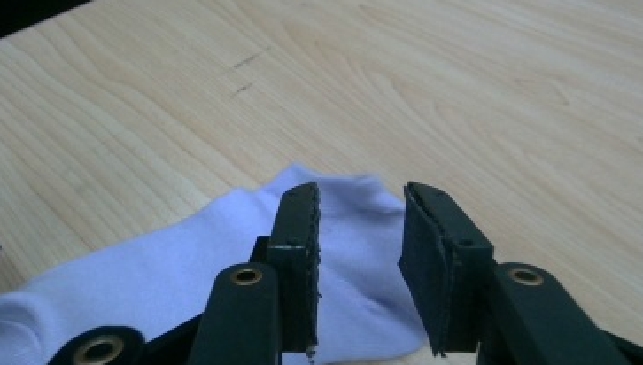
The spot at pixel <337, 247> has a depth from the camera of 16 cm.
The real-world distance between the spot at pixel <464, 146> and the sock seen at <174, 271> is approximately 15 cm.
The z-distance from the camera to the sock seen at <174, 271> is 16 cm.
The spot at pixel <293, 234> sits 8 cm from the camera.
From the viewpoint of this photo, the spot at pixel <475, 211> is 17 cm away.
